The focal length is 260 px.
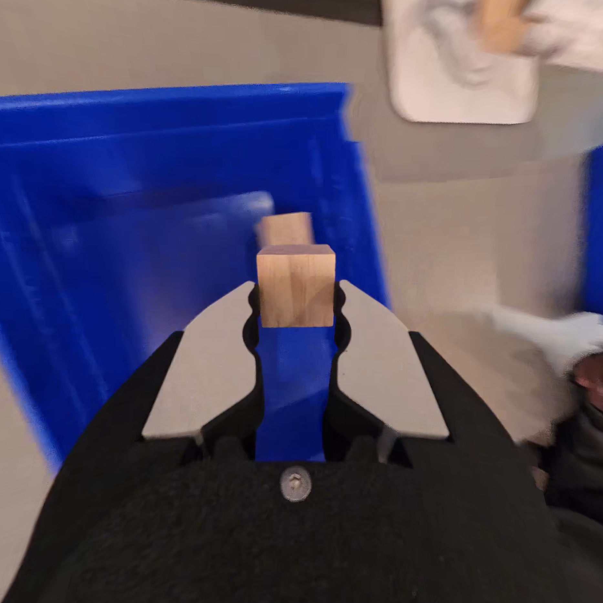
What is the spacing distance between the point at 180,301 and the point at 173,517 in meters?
0.212

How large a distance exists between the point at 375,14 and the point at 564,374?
1.957 ft

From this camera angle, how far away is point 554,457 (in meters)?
0.516

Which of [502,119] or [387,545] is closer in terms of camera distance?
[387,545]

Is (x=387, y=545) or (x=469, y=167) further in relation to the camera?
(x=469, y=167)

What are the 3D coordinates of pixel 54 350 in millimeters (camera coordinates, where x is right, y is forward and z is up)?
(-142, 148, -28)

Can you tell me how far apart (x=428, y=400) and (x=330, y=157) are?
182 millimetres

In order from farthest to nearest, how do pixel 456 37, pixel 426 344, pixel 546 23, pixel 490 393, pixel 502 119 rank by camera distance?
1. pixel 490 393
2. pixel 502 119
3. pixel 456 37
4. pixel 546 23
5. pixel 426 344

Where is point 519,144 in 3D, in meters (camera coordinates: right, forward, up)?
(0.302, 0.365, 0.219)

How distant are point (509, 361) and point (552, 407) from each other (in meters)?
0.151

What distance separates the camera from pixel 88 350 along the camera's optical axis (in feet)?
0.579

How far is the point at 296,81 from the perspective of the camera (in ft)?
0.835

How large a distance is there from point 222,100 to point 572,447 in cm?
74.2

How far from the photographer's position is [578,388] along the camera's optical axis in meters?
0.474

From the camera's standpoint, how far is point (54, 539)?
0.147 feet

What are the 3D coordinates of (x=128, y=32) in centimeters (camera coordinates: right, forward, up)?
(-13.8, 20.6, 21.4)

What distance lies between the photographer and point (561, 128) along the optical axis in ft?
1.282

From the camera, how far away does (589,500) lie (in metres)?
0.462

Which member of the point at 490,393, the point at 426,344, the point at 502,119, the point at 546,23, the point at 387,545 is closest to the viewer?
the point at 387,545

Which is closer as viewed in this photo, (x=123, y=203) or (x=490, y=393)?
(x=123, y=203)

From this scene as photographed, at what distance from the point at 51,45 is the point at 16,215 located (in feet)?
0.488

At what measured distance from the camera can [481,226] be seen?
1.165 ft

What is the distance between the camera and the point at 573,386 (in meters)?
0.467
